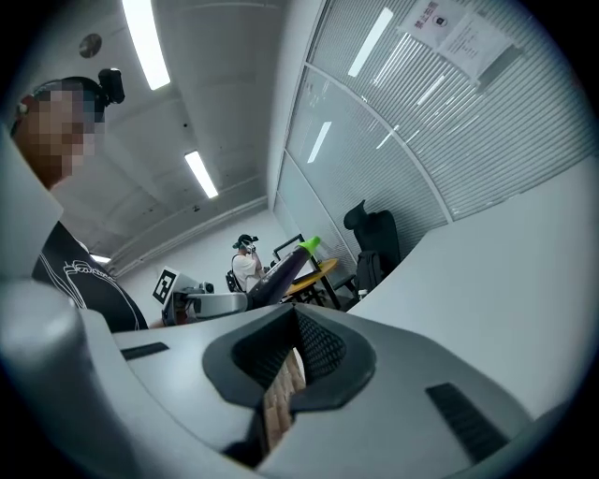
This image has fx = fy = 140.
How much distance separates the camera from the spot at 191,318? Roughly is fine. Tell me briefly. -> Its depth is about 15 centimeters.
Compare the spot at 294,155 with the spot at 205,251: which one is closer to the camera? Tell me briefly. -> That's the spot at 294,155.
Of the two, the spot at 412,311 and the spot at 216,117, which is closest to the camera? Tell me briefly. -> The spot at 412,311 sits closer.
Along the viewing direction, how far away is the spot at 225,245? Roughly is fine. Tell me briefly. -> About 369 centimeters.
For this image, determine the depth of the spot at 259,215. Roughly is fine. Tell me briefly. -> It's about 410 centimeters away.
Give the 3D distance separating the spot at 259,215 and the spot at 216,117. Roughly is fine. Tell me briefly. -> About 271 centimeters.
